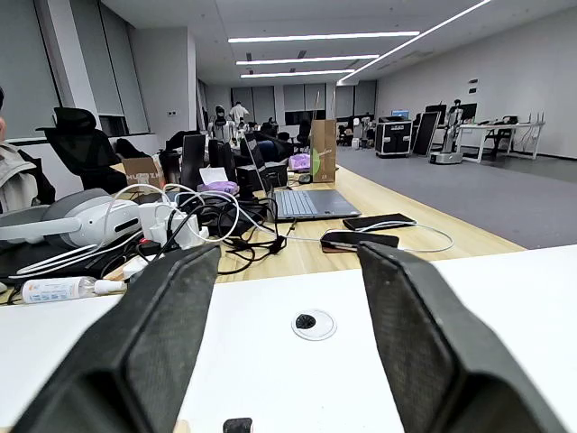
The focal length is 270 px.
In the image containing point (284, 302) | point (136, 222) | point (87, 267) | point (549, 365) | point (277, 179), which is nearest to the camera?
point (549, 365)

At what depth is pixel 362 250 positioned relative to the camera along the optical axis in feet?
0.314

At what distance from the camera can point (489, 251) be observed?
53.2 cm

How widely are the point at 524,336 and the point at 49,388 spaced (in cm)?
42.8

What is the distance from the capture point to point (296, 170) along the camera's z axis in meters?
1.549

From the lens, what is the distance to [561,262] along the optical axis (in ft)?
1.520

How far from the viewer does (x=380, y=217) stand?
71.9cm

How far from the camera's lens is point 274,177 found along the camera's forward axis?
120.1cm

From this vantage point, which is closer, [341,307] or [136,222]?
[341,307]

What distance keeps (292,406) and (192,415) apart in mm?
91

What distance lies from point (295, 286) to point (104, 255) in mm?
385

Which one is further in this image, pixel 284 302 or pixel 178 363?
pixel 284 302

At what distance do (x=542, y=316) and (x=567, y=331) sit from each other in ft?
0.102

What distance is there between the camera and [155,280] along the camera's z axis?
0.068 m

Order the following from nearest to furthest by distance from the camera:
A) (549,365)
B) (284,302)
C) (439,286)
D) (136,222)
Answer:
(439,286) < (549,365) < (284,302) < (136,222)

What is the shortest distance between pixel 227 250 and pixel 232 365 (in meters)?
0.326

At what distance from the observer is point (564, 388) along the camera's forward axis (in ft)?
0.828

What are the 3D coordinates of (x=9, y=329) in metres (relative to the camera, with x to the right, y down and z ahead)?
(-0.382, 0.132, 0.368)

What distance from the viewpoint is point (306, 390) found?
26.8 cm

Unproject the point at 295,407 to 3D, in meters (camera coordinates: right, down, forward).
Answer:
(0.006, 0.160, 0.253)

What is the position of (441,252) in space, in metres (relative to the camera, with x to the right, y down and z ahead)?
(0.301, 0.038, 0.539)

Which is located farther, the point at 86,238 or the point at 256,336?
the point at 86,238

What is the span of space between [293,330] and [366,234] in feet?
1.089
